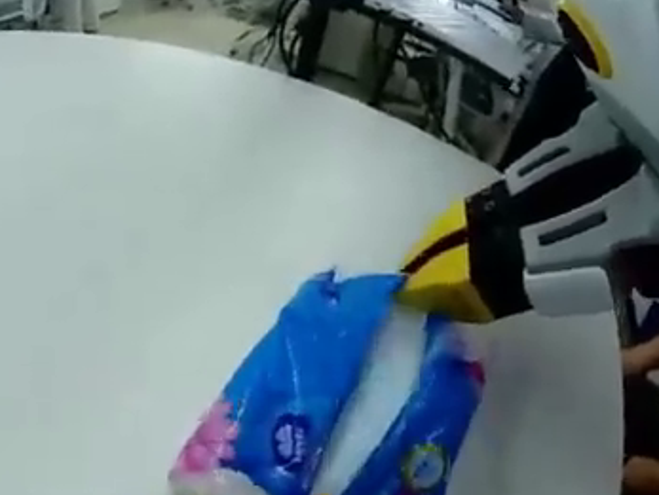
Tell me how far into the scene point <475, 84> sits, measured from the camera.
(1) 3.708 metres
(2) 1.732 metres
(2)
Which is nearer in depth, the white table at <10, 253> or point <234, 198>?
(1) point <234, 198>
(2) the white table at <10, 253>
(2)
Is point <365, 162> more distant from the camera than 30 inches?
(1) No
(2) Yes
(1)
